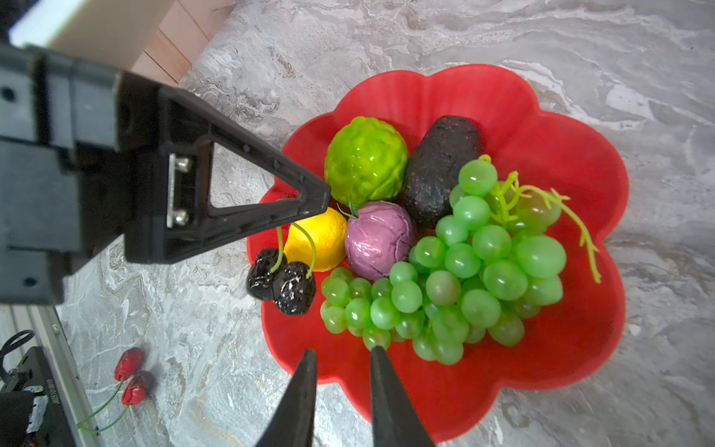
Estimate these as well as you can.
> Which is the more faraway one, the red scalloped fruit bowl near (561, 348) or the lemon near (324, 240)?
The lemon.
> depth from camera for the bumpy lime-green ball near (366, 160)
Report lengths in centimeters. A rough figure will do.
Approx. 18 cm.
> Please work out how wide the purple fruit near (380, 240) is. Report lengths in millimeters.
Approx. 54 mm.
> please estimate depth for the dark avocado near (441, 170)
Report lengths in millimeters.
Approx. 170 mm.
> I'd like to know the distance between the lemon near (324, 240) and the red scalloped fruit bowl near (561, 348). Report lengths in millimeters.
Approx. 148 mm.
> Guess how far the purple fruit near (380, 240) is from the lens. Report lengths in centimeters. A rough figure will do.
Approx. 17 cm.
